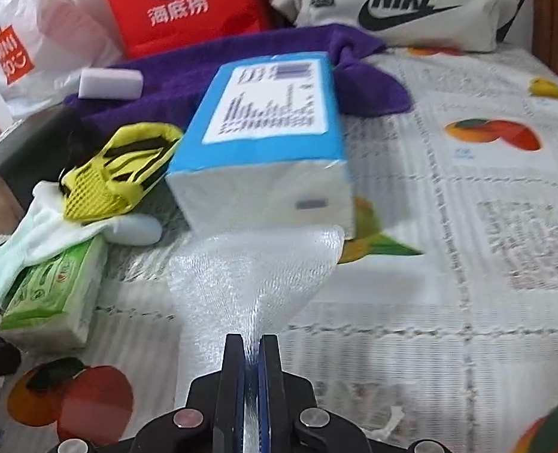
further back: pixel (197, 225) or pixel (425, 416) = pixel (197, 225)
further back: pixel (366, 94) or pixel (381, 277) = pixel (366, 94)
range pixel (110, 328) to pixel (197, 225) = 74 mm
far object pixel (428, 189) vs pixel (110, 328) = pixel (428, 189)
pixel (353, 231) z-depth = 196 mm
Distance (pixel (366, 94), pixel (381, 277)) = 182 mm
